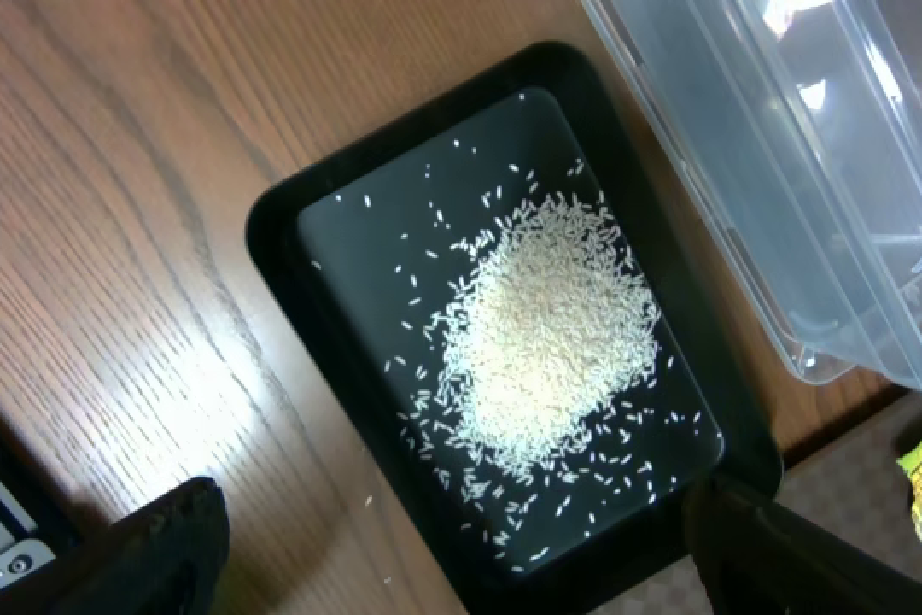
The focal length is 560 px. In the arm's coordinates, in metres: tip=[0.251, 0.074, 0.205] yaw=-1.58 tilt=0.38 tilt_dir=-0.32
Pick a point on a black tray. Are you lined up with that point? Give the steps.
Black tray: pixel (530, 113)
Where the gripper would land: (404, 330)
Gap right in the image ~ 0.068 m
Gap up in the image ~ 0.118 m
Image right, in the arm's axes = (cos(yaw), sin(yaw)) = (cos(-1.58), sin(-1.58)) = (-0.009, -1.000)
Image up, in the arm's axes = (-sin(yaw), cos(yaw)) = (1.000, -0.009)
Move = gap right * image right + gap up * image up = 0.068 * (-0.009, -1.000) + 0.118 * (1.000, -0.009) = (0.117, -0.069) m
Goal = tip + move = (0.251, 0.074) + (0.117, -0.069) = (0.368, 0.005) m
Length of the move = sqrt(0.117**2 + (-0.069)**2) = 0.136 m
Lined up (within 0.02 m)? 0.136 >= 0.02, so no
